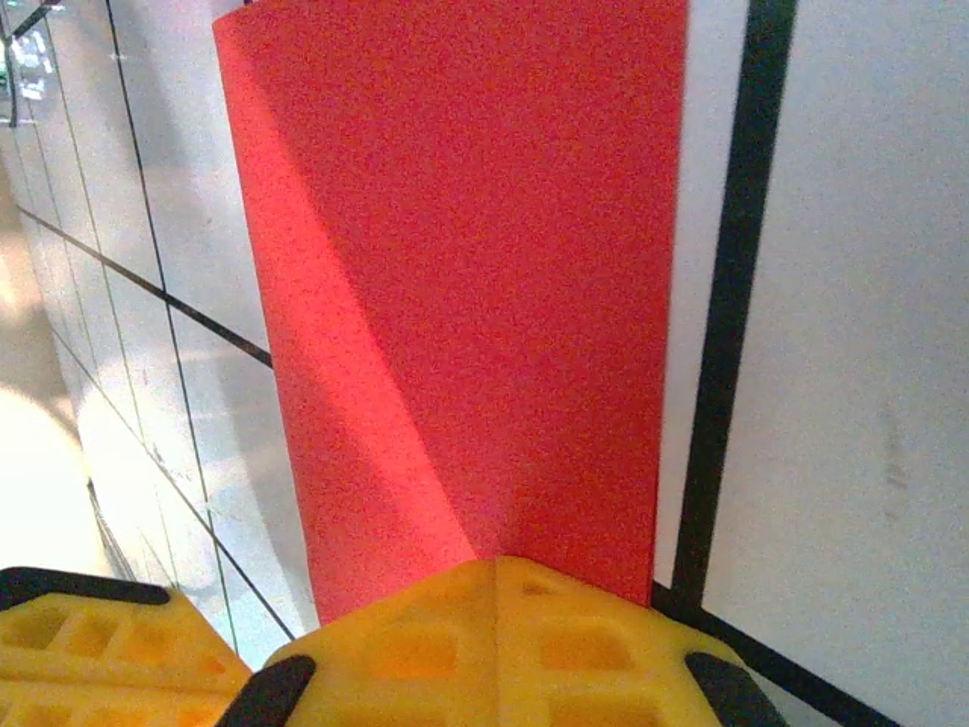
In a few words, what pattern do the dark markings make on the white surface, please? A grid of crossing lines
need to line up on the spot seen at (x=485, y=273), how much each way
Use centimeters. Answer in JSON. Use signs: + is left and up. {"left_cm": 0, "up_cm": 5}
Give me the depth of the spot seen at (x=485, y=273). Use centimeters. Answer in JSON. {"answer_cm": 7}
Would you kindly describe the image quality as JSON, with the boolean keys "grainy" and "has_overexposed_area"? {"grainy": true, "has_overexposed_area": true}
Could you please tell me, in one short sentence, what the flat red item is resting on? The flat red item is resting on a white surface with dark lines.
